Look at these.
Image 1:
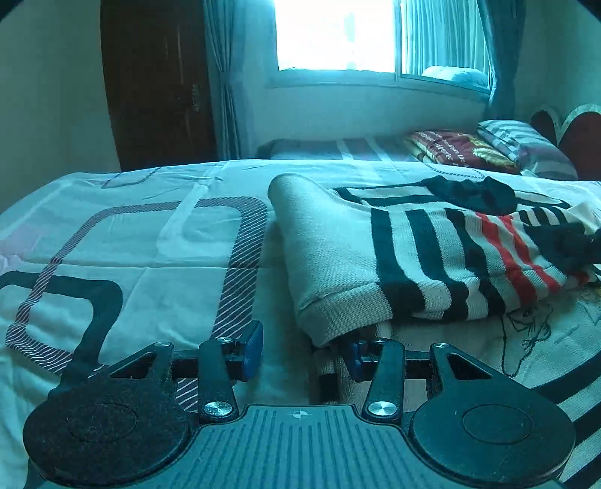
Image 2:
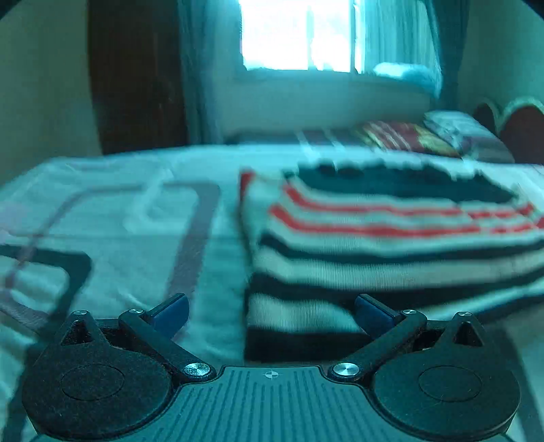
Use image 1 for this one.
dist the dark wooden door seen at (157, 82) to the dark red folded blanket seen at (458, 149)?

The distance is about 1.86 m.

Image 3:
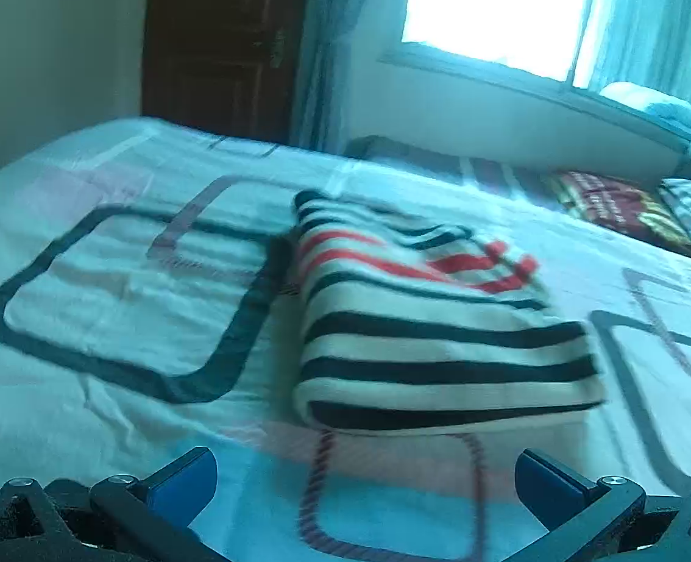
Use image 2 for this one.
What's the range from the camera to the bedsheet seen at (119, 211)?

Roughly 0.27 m.

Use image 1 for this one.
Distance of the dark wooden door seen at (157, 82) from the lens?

The dark wooden door seen at (157, 82) sits about 1.41 m away.

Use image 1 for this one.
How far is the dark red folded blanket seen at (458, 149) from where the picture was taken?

Looks like 1.18 m.

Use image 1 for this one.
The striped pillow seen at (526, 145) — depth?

I'd estimate 1.07 m.

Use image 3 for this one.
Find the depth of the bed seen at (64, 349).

Looks like 0.30 m.

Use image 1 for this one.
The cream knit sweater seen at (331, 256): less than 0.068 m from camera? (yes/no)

no

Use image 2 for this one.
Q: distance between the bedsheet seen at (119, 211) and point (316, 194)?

0.23 m

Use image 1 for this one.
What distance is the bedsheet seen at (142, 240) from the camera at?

The depth is 0.25 m.

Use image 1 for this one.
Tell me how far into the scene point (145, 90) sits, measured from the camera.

1.43 m or so.

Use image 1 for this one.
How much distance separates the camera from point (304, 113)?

The camera is 1.62 m from point (304, 113).

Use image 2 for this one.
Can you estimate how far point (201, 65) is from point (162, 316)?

Just about 1.71 m.

